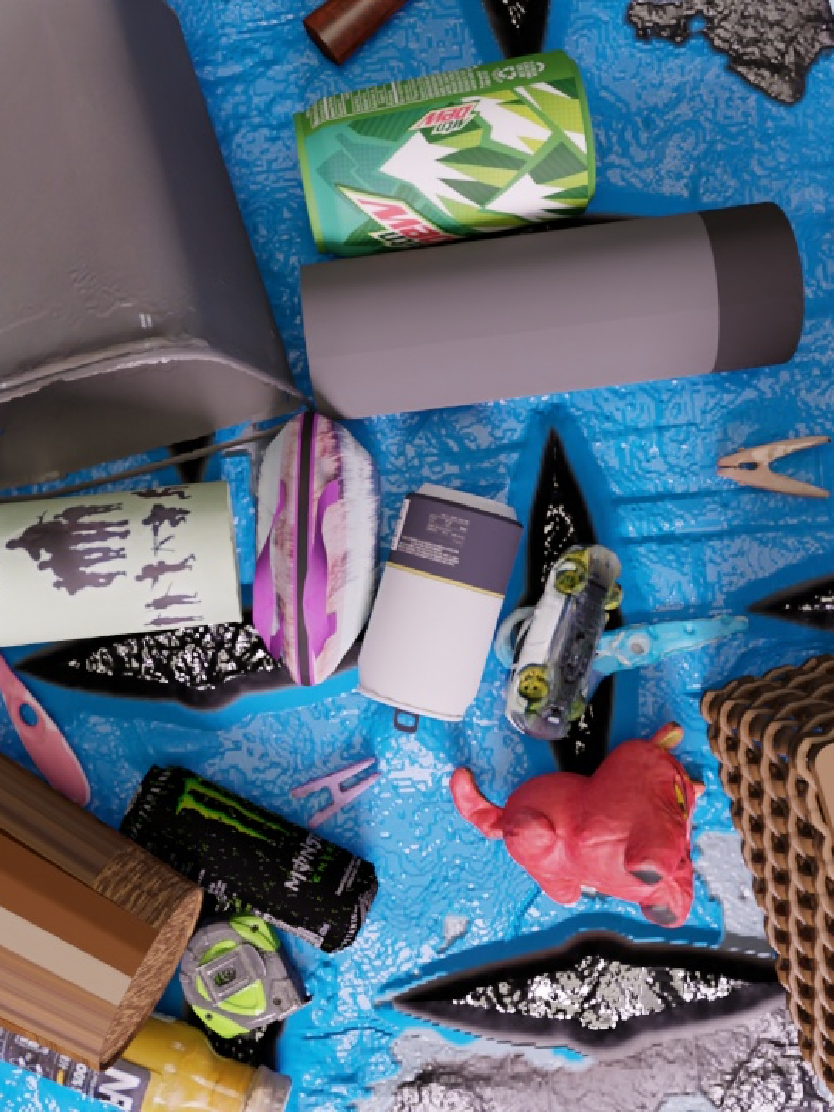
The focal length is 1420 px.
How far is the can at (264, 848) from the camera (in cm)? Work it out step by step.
Edge pixels: (131, 800), (364, 917)
Real span across the view ≈ 13.9 cm
Apparent span = √((364 - 131)² + (917 - 800)²) = 261 px
Distance from the camera = focal length × real span / apparent span = 1420 × 13.9 / 261 = 75.6 cm
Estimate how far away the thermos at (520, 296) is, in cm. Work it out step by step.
Edge pixels: (305, 343), (802, 280)
Real span across the view ≈ 25.7 cm
Apparent span = √((802 - 305)² + (343 - 280)²) = 501 px
Distance from the camera = focal length × real span / apparent span = 1420 × 25.7 / 501 = 72.8 cm
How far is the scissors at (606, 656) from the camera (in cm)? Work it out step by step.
Edge pixels: (503, 621), (745, 629)
Real span across the view ≈ 13.0 cm
Apparent span = √((745 - 503)² + (629 - 621)²) = 242 px
Distance from the camera = focal length × real span / apparent span = 1420 × 13.0 / 242 = 76.3 cm
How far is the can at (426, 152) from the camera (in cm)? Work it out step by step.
Edge pixels: (302, 184), (592, 127)
Real span across the view ≈ 15.2 cm
Apparent span = √((592 - 302)² + (184 - 127)²) = 296 px
Distance from the camera = focal length × real span / apparent span = 1420 × 15.2 / 296 = 72.9 cm
